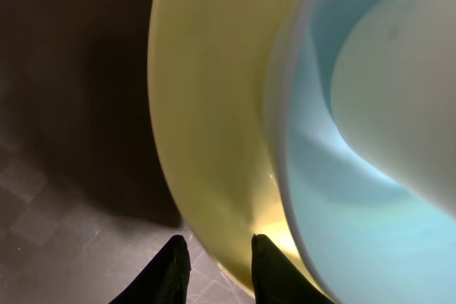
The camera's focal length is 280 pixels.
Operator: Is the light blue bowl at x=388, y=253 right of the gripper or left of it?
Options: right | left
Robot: right
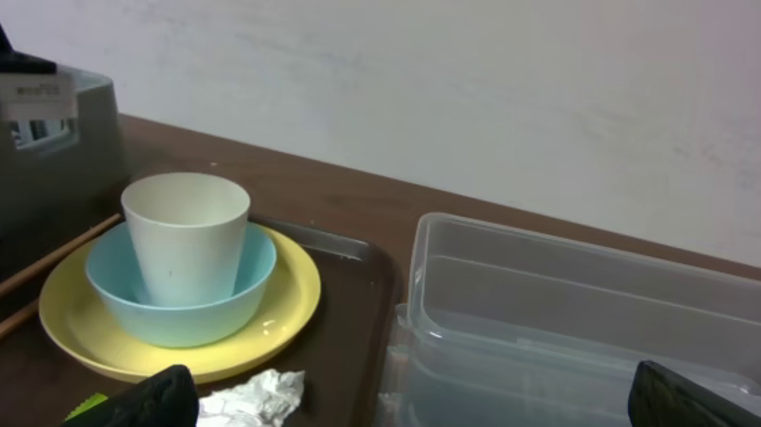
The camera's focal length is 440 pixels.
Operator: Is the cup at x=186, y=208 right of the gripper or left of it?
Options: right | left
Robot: left
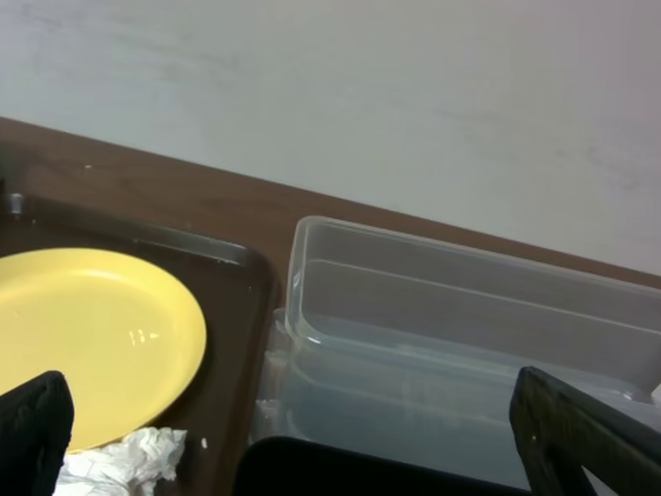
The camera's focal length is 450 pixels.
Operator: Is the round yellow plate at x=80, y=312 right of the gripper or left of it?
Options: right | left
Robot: left
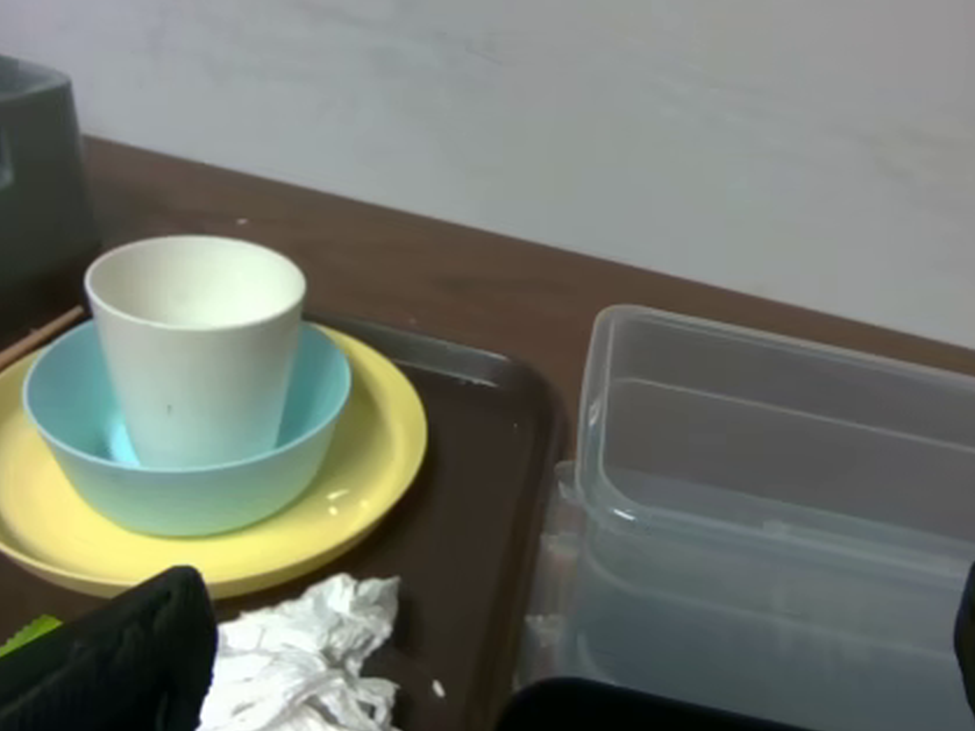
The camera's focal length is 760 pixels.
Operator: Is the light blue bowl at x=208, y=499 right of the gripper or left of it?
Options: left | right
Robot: left
